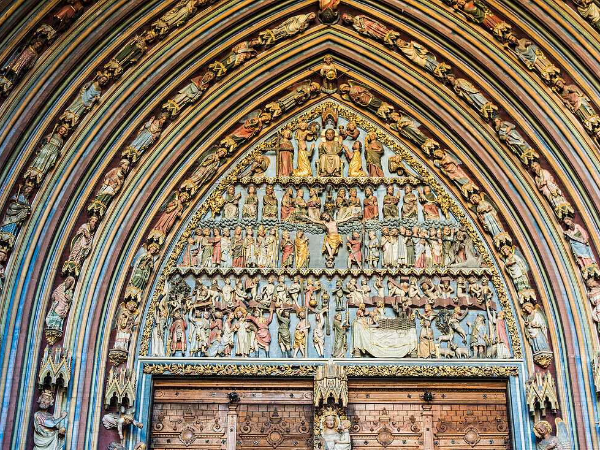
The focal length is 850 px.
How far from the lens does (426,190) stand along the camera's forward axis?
12.7 metres

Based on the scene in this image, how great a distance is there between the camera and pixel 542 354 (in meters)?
11.4

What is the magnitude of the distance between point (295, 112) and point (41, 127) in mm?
3879

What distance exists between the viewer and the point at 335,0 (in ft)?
41.5

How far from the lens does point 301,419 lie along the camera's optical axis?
11.3 meters

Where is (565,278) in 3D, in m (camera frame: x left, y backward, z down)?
(-3.65, -11.69, 0.73)

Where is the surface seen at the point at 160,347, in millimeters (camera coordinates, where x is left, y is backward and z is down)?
(1902, -11542, 1664)

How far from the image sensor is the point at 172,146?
1232cm

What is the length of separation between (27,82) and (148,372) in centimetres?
414

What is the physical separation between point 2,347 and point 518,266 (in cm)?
699

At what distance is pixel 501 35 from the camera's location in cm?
1201

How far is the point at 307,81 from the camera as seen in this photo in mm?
13110

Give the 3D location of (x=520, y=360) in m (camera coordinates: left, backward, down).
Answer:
(-2.99, -11.54, 1.84)

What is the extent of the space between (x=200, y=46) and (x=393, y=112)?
3.04 m

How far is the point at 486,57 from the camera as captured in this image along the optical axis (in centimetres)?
1221

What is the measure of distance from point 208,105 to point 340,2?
8.25 feet

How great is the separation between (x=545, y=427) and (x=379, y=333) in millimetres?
2453

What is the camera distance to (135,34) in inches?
468
